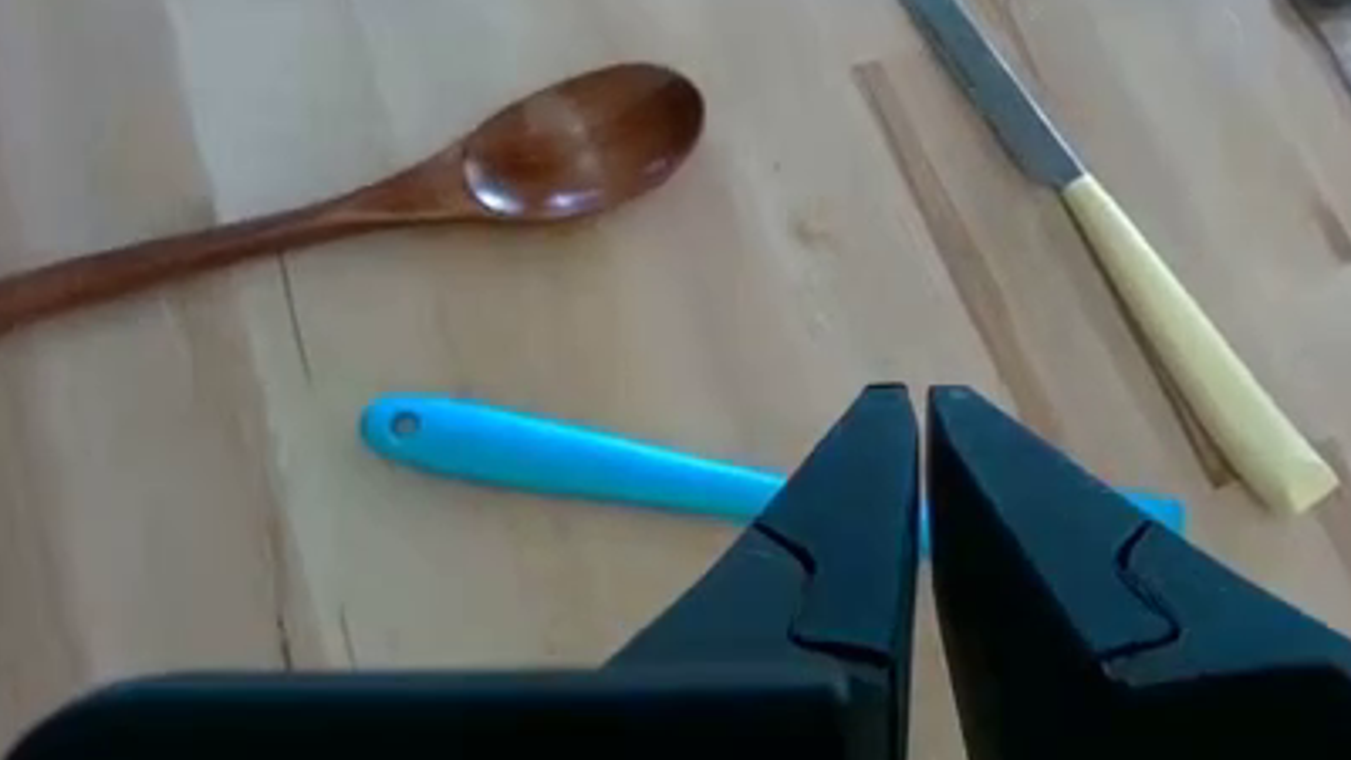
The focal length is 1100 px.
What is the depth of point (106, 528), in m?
0.242
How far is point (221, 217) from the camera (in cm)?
27.6
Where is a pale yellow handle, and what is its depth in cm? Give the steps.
Pixel: (1271, 454)
Edges: (1060, 192), (1312, 506)
Apparent span = sqrt((1312 - 1060)^2 + (506 - 192)^2) = 403 px
Actual span: about 11.0 cm
Distance = focal length * actual span / apparent span = 1100 * 11.0 / 403 = 30.0 cm
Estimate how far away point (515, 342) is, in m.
0.277
